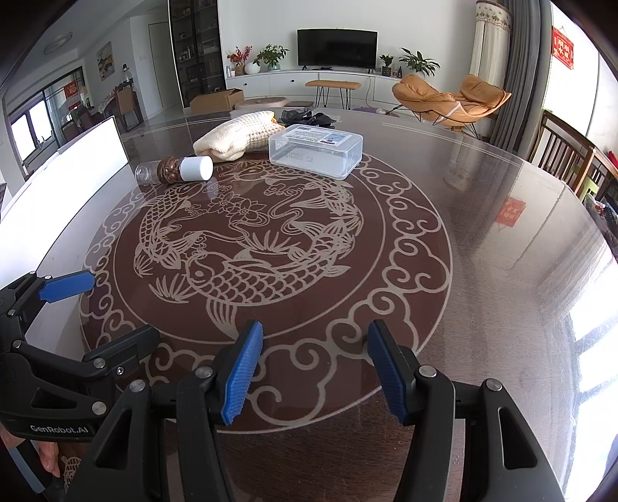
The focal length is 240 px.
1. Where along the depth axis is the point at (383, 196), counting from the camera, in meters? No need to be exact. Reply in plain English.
Along the camera's viewing axis, the point at (383, 196) is 0.21 meters out.
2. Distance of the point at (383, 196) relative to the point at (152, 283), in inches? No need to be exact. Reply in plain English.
The actual distance between the point at (152, 283) and the point at (383, 196) is close to 8 inches.
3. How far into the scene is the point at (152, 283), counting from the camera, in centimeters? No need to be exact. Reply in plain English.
Relative to the camera, the point at (152, 283) sits at a depth of 15 centimeters.
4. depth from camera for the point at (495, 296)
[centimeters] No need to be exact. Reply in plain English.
Seen from the camera, the point at (495, 296) lies at a depth of 14 centimeters.
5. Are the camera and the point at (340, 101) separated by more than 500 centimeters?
No
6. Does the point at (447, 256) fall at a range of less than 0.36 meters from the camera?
Yes
